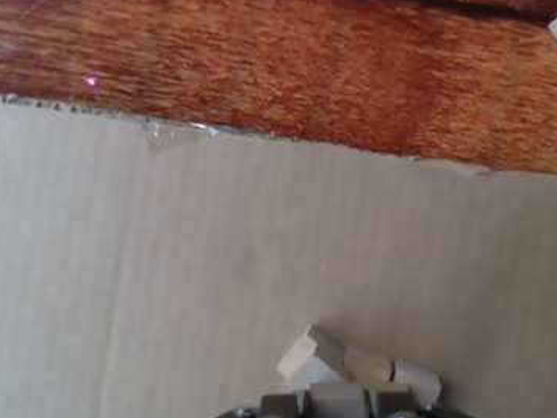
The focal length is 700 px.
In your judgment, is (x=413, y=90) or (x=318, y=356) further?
(x=413, y=90)

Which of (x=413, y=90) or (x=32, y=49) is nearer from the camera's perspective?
(x=413, y=90)

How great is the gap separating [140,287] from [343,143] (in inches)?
4.38

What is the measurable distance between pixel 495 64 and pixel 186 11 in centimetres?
14.0

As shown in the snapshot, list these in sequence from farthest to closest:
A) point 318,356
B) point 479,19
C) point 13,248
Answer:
point 13,248 > point 479,19 > point 318,356

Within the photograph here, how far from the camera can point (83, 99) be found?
1.087ft

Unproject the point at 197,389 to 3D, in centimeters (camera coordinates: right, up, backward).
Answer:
(-3.6, -8.0, -32.0)

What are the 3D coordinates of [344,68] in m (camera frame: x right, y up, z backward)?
(0.030, 0.063, -0.316)

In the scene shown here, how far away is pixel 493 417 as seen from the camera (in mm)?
306

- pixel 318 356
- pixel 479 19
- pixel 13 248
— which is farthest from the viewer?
pixel 13 248

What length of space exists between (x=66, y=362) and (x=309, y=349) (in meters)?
0.113

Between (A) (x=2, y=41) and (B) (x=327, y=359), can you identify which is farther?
(A) (x=2, y=41)

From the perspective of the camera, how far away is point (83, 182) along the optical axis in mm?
326

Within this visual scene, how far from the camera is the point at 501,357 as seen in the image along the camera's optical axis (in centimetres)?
30.6

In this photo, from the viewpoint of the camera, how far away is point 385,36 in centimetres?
31.3

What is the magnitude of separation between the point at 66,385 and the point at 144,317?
0.047 m

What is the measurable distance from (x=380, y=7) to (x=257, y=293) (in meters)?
0.139

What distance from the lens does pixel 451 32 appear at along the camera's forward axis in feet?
1.016

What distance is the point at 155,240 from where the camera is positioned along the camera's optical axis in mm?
322

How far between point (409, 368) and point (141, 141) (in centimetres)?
15.5

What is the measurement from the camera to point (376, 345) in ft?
1.021

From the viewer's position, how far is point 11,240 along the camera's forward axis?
330 millimetres

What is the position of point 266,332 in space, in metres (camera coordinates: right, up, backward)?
(-0.005, -0.055, -0.316)
